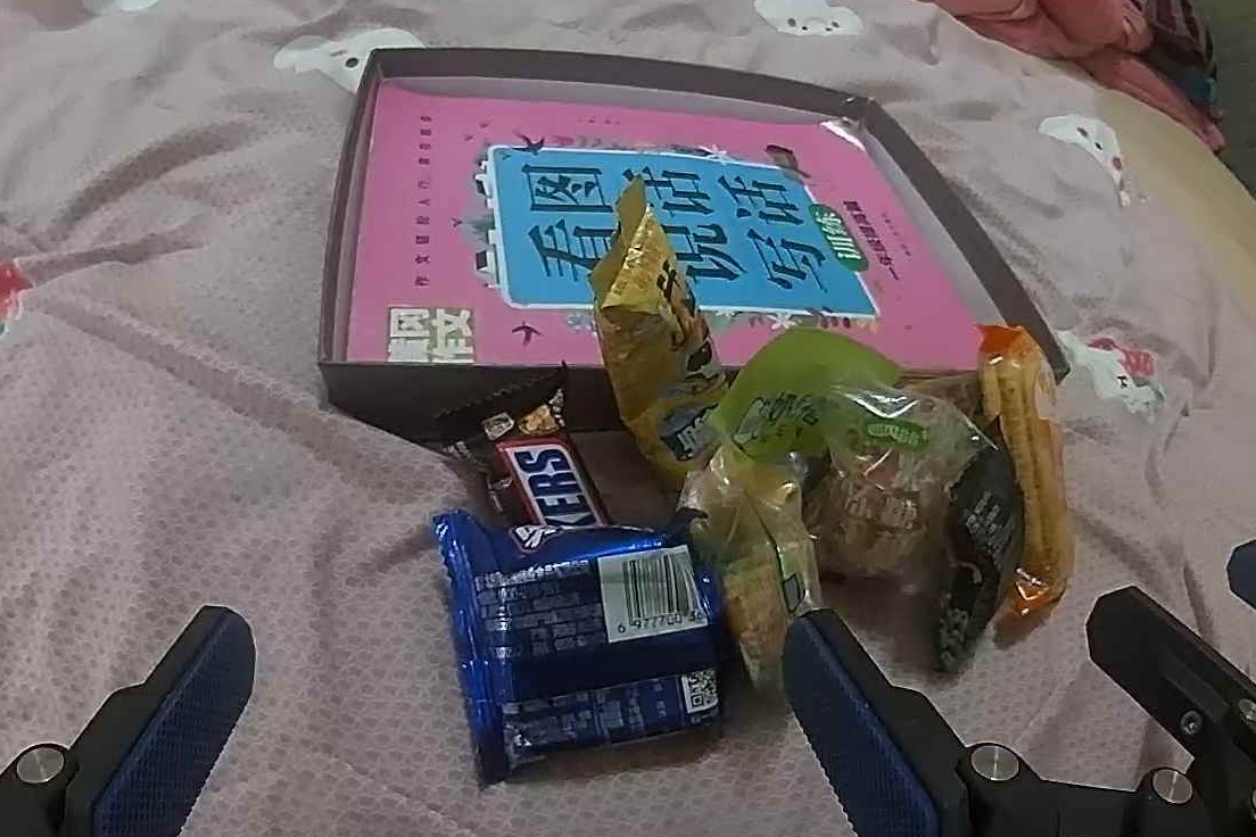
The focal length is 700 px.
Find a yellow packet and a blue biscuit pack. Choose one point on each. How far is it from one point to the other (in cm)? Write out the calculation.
Yellow packet: at (668, 379), depth: about 18.5 cm
Blue biscuit pack: at (586, 636), depth: about 16.3 cm
Difference in the image plane: about 6.7 cm
Depth difference = 18.5 - 16.3 = 2.2 cm
Total distance = sqrt(difference in the image plane^2 + depth difference^2) = sqrt(6.7^2 + 2.2^2) = 7.1 cm
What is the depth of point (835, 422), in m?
0.184
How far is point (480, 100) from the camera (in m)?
0.348
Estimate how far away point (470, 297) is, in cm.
26.1
